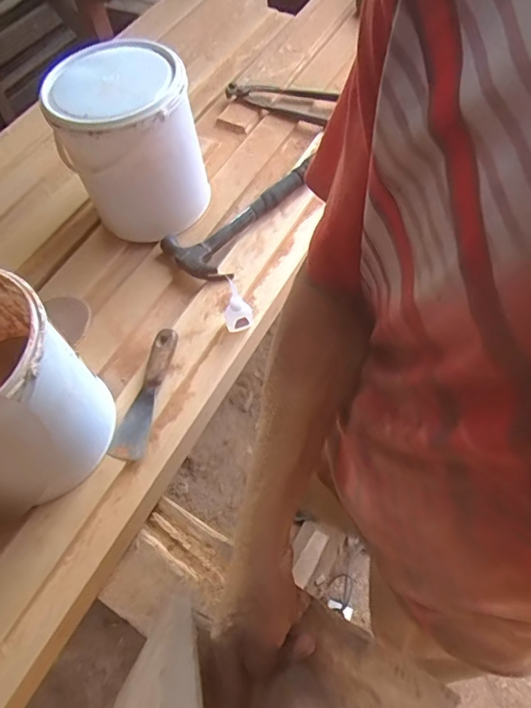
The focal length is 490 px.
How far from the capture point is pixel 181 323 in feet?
2.089

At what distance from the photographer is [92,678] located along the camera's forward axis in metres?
1.099

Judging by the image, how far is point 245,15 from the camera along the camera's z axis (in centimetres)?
109.1

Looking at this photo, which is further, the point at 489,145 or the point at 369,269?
the point at 369,269

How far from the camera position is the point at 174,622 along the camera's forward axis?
17.78 inches

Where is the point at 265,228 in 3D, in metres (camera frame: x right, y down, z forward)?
(0.001, -0.186, 0.723)

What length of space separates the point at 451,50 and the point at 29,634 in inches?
22.95

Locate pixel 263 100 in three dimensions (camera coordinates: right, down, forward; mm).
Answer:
(-4, -462, 890)

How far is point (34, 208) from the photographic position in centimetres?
80.2

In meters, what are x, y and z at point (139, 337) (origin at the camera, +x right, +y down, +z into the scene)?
(-0.170, -0.022, 0.655)

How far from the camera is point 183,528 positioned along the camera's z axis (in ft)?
1.895

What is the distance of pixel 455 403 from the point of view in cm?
28.5

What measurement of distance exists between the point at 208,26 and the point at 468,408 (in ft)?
3.623

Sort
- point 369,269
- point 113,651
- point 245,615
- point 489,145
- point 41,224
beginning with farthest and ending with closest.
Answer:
1. point 113,651
2. point 41,224
3. point 245,615
4. point 369,269
5. point 489,145

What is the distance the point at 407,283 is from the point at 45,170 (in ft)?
2.550

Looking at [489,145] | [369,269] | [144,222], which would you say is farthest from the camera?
[144,222]

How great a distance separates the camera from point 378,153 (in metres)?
0.261

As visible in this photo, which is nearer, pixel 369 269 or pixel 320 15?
pixel 369 269

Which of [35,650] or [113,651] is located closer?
[35,650]

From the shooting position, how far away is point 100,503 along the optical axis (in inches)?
21.20

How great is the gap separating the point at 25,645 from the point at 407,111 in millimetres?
561

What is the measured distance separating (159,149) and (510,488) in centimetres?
55.4

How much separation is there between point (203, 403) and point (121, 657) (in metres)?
0.882
